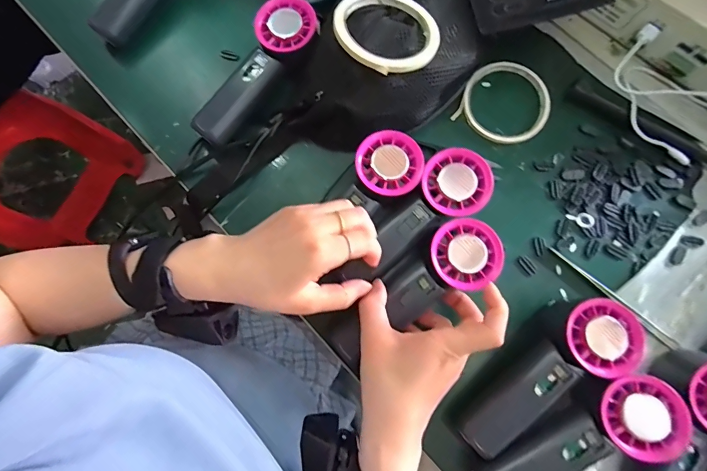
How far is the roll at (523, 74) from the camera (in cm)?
39.2
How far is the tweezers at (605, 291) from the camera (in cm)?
35.0
